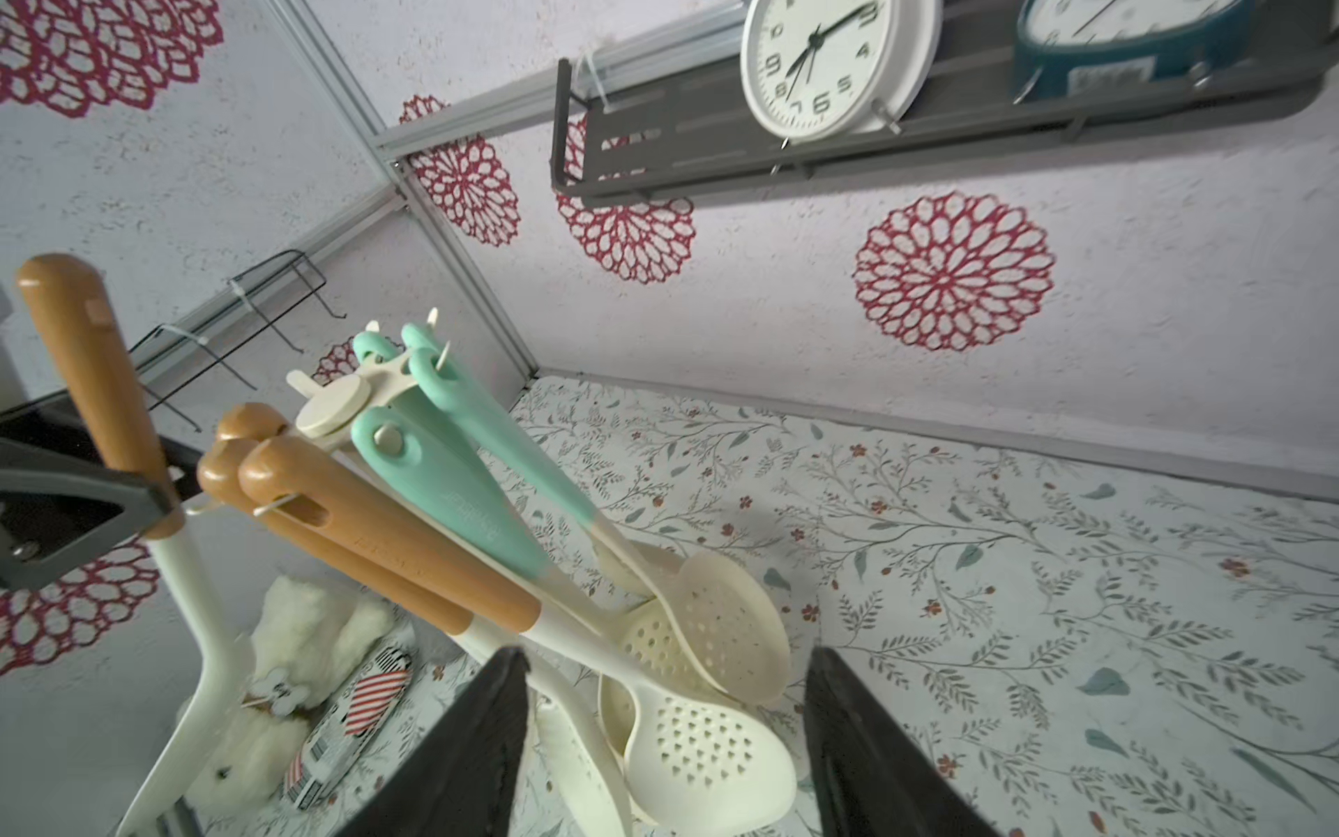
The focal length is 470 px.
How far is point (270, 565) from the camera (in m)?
0.681
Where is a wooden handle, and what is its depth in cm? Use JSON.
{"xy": [337, 503], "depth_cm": 15.5}
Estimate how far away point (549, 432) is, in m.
0.805
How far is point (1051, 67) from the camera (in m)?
0.238
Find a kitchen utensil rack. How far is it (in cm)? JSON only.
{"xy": [676, 141], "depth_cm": 41.8}
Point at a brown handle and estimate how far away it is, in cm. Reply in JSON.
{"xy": [253, 420], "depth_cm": 17.4}
